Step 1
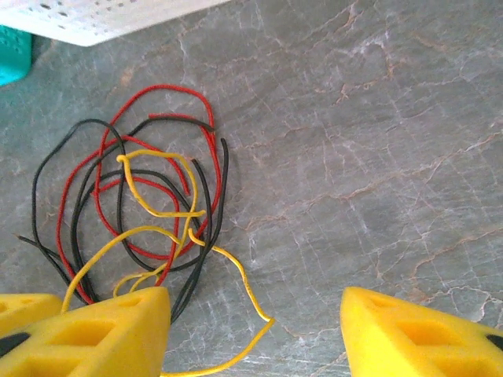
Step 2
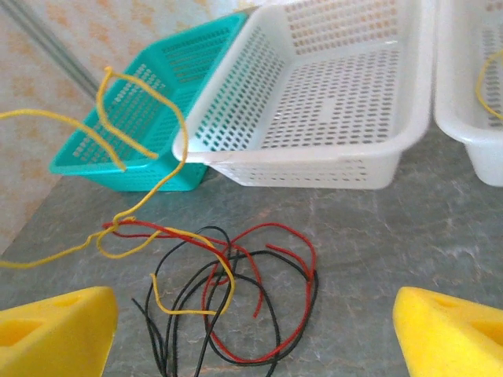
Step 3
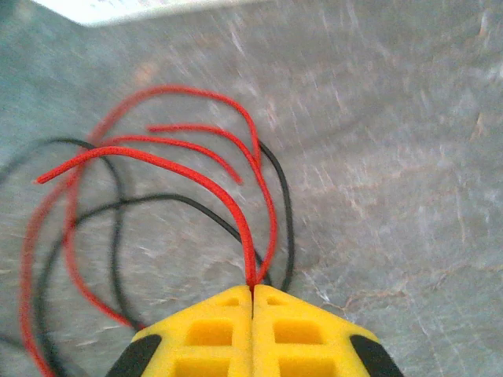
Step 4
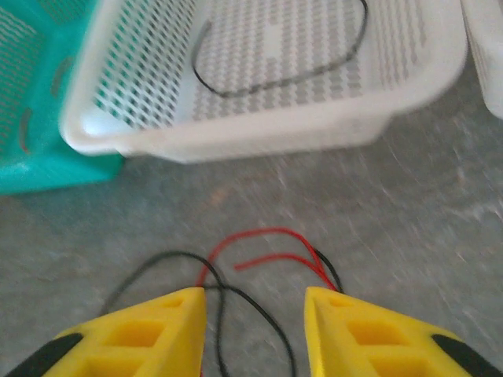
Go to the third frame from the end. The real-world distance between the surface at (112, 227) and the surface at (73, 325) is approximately 0.457 m.
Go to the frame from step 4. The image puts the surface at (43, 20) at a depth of 0.474 m.
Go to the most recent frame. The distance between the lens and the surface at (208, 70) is 0.342 m.
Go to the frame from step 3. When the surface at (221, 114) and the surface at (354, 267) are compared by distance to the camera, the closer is the surface at (354, 267).
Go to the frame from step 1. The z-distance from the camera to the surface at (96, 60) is 0.292 m.
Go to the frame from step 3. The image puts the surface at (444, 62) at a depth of 0.164 m.
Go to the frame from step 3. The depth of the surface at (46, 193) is 0.188 m.
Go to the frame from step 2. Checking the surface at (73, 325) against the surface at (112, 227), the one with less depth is the surface at (73, 325).
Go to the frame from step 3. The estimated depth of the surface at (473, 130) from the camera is 0.156 m.
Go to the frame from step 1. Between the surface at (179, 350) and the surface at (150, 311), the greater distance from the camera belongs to the surface at (179, 350).
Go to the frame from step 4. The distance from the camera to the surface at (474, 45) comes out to 0.151 m.
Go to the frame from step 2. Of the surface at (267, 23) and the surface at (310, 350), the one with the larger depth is the surface at (267, 23).
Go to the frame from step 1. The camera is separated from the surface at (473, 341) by 0.062 m.
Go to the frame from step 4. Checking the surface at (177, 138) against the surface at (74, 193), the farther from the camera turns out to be the surface at (74, 193).
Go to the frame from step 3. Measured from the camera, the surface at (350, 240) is 0.156 m away.
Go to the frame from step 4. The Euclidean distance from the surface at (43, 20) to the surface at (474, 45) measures 0.577 m.
